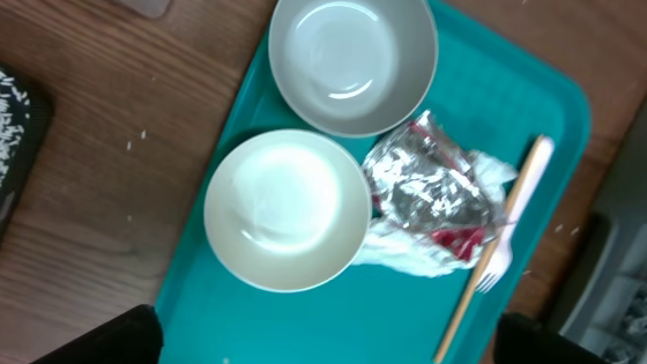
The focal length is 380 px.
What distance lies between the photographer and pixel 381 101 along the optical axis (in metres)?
0.30

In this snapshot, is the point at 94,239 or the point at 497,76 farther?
the point at 497,76

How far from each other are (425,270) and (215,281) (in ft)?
0.58

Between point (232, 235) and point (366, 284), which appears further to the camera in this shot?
point (366, 284)

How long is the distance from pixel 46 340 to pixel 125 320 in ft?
0.97

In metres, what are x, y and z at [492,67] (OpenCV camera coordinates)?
(0.149, -0.100, 0.328)

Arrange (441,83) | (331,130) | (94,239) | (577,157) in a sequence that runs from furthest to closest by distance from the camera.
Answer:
(577,157), (441,83), (94,239), (331,130)

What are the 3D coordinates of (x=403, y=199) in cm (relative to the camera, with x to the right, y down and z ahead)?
(6.5, 1.4, 30.2)

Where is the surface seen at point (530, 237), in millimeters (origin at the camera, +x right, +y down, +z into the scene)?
(199, 53, 353)

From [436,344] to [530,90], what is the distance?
258mm

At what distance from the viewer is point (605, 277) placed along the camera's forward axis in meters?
0.34

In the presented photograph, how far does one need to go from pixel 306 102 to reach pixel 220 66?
71mm

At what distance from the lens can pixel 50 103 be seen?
273 millimetres

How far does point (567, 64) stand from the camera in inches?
13.61

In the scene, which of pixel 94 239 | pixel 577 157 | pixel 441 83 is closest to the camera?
pixel 94 239

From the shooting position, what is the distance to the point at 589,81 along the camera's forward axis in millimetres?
353

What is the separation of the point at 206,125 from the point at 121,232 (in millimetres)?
108

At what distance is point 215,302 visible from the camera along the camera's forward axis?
315mm

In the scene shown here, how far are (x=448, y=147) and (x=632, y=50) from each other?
9.30 inches

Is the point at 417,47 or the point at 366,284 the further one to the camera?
the point at 366,284

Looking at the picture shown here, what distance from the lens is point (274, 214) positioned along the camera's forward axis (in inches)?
12.06

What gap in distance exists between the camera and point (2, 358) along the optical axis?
11.55 inches

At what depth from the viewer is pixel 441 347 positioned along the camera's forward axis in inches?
14.26
